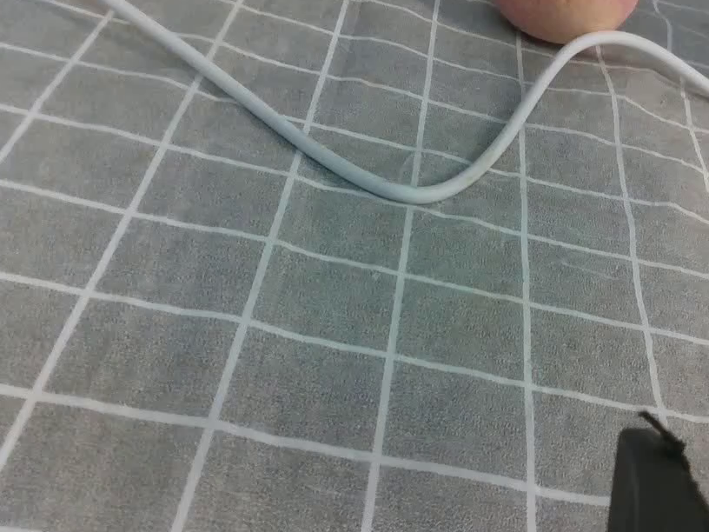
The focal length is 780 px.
> For this image, determine the depth of point (x=525, y=459).
Roughly 0.237m
> Please report the distance between the lens and point (x=273, y=472).
Roughly 0.214m
> Please compute the straight-line distance between point (x=155, y=248) and point (x=525, y=459).
Roughly 0.134m
> What's the z-distance of point (x=226, y=448) from the camera?
Roughly 0.216m
